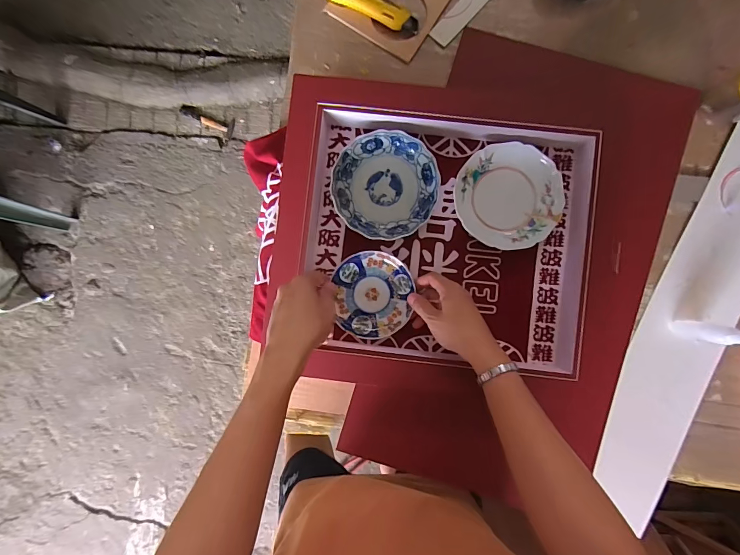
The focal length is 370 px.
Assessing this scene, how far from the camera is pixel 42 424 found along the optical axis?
1.316 m

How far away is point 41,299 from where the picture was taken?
133.5cm

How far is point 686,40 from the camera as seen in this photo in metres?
0.541

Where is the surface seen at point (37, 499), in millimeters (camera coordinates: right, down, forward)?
(-1186, 791, 1306)

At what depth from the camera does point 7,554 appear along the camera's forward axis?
1322 millimetres

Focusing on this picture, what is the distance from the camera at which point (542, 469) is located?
14.39 inches

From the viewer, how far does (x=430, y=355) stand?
1.740 ft

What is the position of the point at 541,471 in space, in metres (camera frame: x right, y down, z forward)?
(0.171, 0.193, 0.365)

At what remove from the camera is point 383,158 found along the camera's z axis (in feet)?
1.747

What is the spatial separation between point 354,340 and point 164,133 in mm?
1274

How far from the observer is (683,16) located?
0.539 metres

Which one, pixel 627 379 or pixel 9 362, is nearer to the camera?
pixel 627 379

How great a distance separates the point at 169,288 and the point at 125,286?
15.1 cm

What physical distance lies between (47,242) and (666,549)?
7.638ft

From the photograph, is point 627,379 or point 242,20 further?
point 242,20

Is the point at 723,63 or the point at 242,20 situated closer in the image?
the point at 723,63

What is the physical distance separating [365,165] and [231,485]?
1.382 ft

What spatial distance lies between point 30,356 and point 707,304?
191.5 centimetres

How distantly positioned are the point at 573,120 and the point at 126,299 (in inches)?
56.44

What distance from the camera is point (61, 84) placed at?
1363 millimetres

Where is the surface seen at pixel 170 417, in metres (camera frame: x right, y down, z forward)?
(-0.719, 0.504, 1.324)
